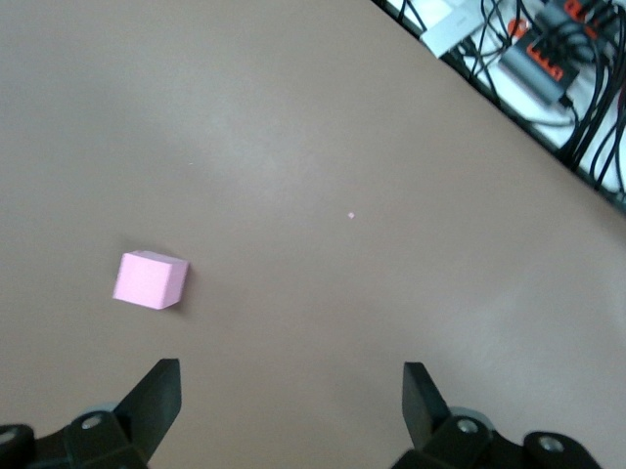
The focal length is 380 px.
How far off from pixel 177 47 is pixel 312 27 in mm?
193

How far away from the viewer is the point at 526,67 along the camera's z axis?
508mm

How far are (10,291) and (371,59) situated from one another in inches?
24.03

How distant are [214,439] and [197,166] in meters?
0.383

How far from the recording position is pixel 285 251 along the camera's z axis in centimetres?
52.6

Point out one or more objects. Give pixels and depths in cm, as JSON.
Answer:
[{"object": "loose pink block", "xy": [149, 280], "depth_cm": 47.4}]

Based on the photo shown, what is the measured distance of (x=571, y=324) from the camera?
51.1 cm

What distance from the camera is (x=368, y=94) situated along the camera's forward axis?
52.3cm

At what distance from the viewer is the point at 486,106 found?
0.517 metres

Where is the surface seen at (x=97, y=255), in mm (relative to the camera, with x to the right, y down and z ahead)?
(-311, 24, 536)

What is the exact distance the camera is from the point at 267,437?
524 millimetres

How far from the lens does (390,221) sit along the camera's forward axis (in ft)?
1.708

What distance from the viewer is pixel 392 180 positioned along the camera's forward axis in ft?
1.709

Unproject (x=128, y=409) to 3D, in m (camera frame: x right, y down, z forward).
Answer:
(-0.057, 0.052, 0.115)

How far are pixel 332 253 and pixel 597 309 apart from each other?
368mm
